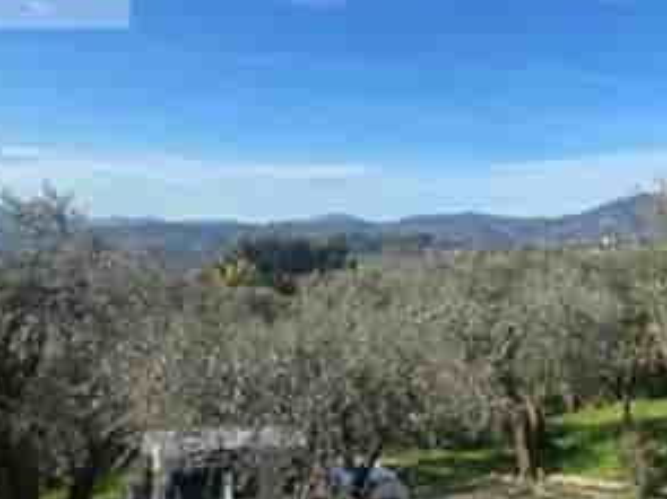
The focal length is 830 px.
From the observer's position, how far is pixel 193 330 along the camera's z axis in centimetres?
1180

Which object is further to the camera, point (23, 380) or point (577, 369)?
point (577, 369)

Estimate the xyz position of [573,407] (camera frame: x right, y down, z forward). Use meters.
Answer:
(6.40, 4.23, 21.27)

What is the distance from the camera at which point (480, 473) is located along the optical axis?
18032 millimetres

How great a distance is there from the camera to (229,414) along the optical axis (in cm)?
1059

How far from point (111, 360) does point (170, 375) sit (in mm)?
1257

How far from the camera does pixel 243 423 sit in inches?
420

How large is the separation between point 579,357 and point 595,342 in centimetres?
49

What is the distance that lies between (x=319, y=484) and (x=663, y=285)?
5.14 m

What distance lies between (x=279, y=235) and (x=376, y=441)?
45.7 meters

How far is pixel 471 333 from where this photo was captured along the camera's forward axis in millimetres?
16130

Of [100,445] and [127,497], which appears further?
[100,445]

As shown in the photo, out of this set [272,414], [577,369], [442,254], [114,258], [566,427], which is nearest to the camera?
[272,414]

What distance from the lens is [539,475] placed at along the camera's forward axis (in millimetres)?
16762

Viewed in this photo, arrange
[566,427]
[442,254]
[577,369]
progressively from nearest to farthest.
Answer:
[577,369], [566,427], [442,254]

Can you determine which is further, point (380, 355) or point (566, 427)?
point (566, 427)

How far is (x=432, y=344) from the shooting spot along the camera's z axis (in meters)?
12.9

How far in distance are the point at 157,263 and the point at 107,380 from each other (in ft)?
11.0

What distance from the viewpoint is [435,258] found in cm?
3116

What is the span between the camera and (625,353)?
1670 centimetres

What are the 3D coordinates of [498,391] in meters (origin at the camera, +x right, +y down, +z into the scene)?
(3.12, 2.67, 15.17)

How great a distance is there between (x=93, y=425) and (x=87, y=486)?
615 cm

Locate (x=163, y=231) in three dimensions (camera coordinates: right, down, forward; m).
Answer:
(-5.60, -0.61, 29.83)
